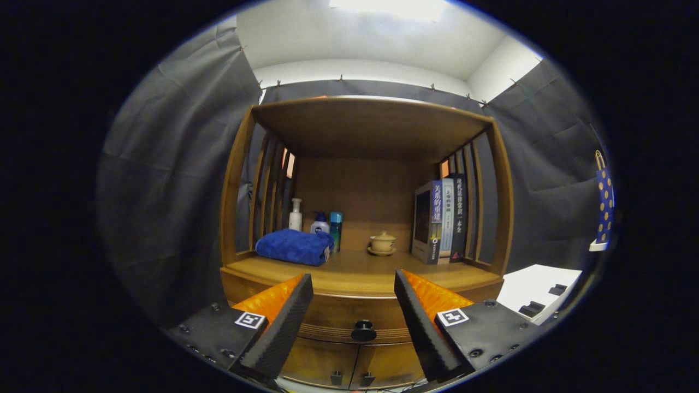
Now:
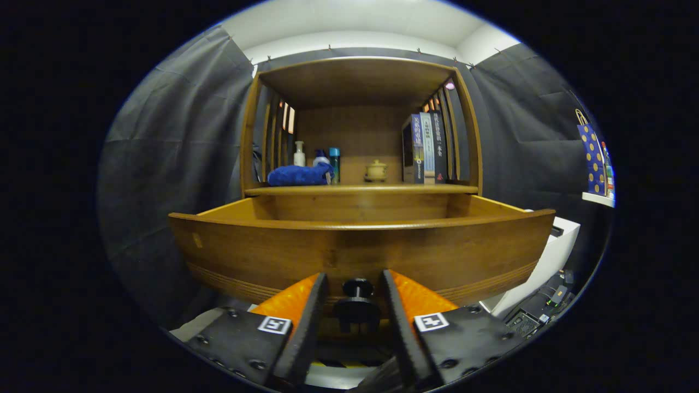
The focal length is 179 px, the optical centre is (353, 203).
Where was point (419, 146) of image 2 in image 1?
[437, 223]
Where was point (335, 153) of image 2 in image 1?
[337, 218]
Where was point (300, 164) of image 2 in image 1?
[296, 226]
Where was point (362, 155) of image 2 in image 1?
[368, 220]
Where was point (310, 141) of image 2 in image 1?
[309, 197]
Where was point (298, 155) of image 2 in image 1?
[295, 216]
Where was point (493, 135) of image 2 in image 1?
hidden
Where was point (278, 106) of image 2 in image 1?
[275, 152]
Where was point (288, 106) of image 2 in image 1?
[287, 151]
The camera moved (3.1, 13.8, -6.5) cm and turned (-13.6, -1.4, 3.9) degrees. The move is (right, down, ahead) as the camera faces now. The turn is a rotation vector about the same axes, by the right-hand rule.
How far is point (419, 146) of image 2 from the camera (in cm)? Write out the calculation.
Match in image 1: (437, 223)
Lens distortion: too large to triangulate
Estimated depth ≈ 53.1 cm
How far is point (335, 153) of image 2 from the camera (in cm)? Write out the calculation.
Match in image 1: (337, 218)
Lens distortion: too large to triangulate
Estimated depth ≈ 66.4 cm
